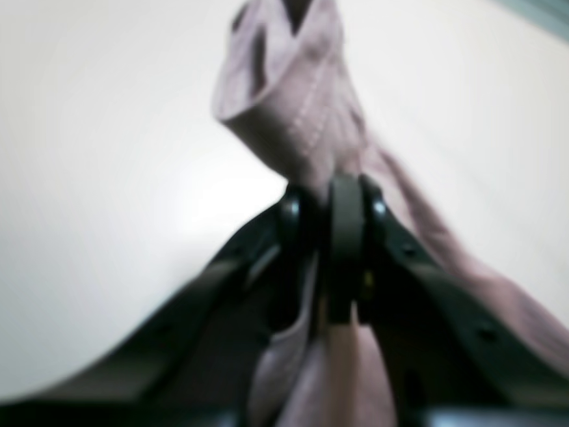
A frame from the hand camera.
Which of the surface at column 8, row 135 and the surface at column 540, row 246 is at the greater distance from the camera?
The surface at column 540, row 246.
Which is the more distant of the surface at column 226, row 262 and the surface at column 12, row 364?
The surface at column 12, row 364.
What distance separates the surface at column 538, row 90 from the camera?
34.6 centimeters.
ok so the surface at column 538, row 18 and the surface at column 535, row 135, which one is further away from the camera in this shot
The surface at column 538, row 18.
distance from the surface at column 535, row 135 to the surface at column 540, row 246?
11.9 centimeters.
